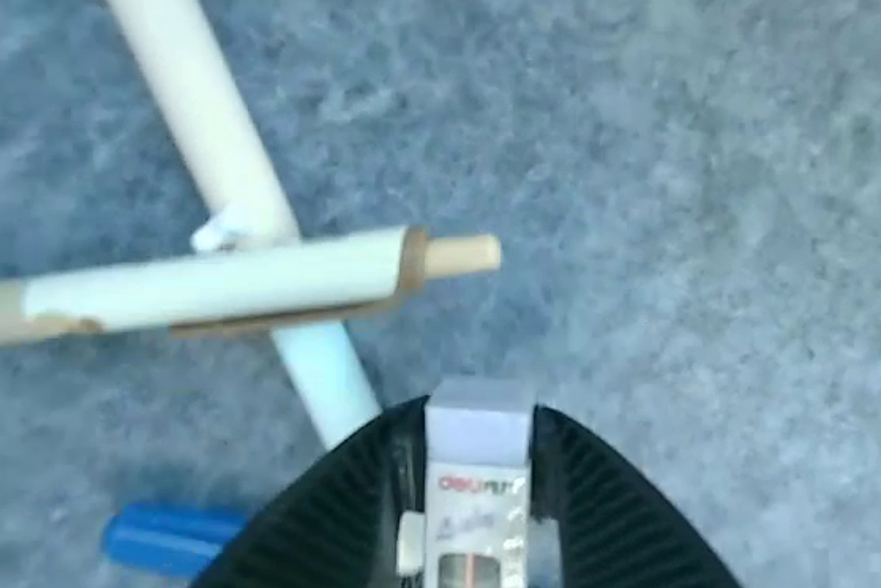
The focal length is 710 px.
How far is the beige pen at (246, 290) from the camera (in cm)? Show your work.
Real size ≈ 1.2 cm
Edges: (242, 252), (251, 326)
Size in pixels = √((251 − 242)² + (326 − 252)²) = 75 px
Distance from the camera = focal length × real size / size in pixels = 710 × 1.2 / 75 = 11.4 cm
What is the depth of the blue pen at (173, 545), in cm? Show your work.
Real size ≈ 1.3 cm
Edges: (172, 575), (175, 504)
Size in pixels = √((175 − 172)² + (575 − 504)²) = 71 px
Distance from the camera = focal length × real size / size in pixels = 710 × 1.3 / 71 = 13.0 cm
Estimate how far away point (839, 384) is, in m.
0.140
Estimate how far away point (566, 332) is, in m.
0.135
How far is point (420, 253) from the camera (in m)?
0.107
